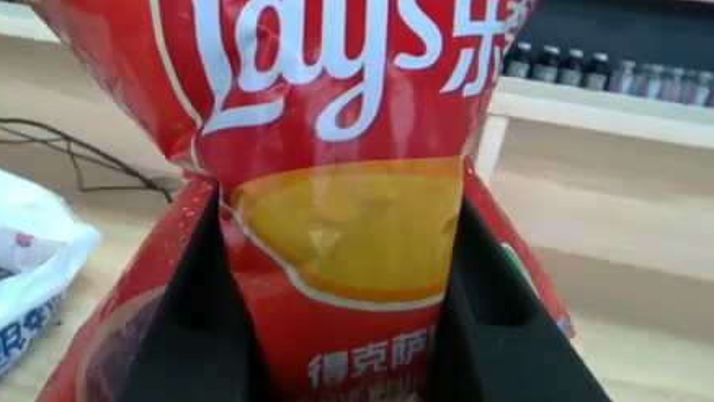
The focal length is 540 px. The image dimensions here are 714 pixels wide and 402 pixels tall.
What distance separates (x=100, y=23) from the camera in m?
0.067

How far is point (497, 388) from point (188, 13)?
0.198 ft

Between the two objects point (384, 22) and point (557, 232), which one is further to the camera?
point (557, 232)

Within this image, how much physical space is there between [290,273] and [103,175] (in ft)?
2.068

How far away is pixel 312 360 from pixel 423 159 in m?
0.032

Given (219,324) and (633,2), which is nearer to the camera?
(219,324)

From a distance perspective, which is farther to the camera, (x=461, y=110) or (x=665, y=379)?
(x=665, y=379)

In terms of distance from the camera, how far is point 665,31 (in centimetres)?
213.8

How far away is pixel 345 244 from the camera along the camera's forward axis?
0.069m

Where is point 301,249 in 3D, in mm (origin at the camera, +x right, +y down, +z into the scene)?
(-7, 6, 69)

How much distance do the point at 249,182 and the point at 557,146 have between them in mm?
568

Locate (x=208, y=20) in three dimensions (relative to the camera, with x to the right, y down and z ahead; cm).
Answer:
(-1.7, -2.1, 6.1)

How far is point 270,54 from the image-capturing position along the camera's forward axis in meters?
0.062

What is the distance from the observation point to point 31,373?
0.321 metres

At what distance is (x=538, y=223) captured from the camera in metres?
0.626

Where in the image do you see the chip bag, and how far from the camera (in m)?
(345,107), 0.064 m

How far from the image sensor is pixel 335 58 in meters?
0.062

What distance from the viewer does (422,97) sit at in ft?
0.219
